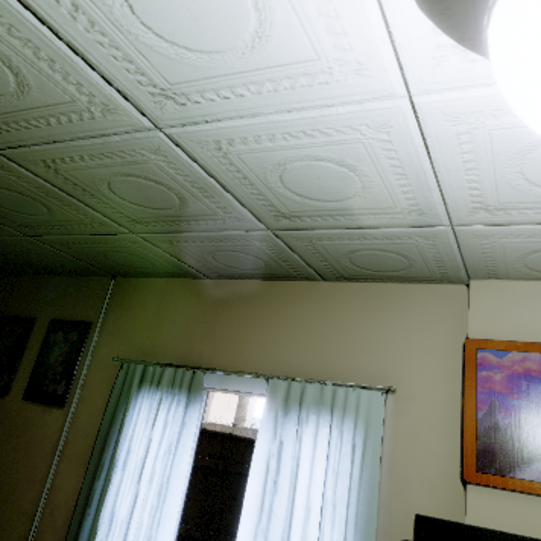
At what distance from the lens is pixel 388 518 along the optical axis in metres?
2.85

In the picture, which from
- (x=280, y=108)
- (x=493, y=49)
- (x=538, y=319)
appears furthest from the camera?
(x=538, y=319)

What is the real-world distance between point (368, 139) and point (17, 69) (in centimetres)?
126

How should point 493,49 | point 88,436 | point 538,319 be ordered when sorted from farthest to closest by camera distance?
point 88,436 → point 538,319 → point 493,49

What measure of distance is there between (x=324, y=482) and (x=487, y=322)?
53.3 inches

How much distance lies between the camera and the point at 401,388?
3043 millimetres

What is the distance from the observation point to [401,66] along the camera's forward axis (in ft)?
4.38

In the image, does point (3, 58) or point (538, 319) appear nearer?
point (3, 58)

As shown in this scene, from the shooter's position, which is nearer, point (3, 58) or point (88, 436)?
point (3, 58)

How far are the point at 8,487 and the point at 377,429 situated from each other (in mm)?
3003

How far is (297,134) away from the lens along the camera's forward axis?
1.78 m

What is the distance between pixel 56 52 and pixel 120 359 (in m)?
2.84

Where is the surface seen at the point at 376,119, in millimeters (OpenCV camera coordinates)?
(366, -524, 1599)

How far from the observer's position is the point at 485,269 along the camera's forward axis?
9.01 feet

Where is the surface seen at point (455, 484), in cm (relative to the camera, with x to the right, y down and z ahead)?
(103, 117, 275)

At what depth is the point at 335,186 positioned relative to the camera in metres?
2.11

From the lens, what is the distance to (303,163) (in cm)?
198

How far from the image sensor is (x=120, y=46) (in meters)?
1.50

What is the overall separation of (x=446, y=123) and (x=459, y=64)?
285 mm

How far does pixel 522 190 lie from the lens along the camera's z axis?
186 centimetres

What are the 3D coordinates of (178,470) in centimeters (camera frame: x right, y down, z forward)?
(-59, 131, 350)

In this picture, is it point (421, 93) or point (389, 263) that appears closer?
point (421, 93)

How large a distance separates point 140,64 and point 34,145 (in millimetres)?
975
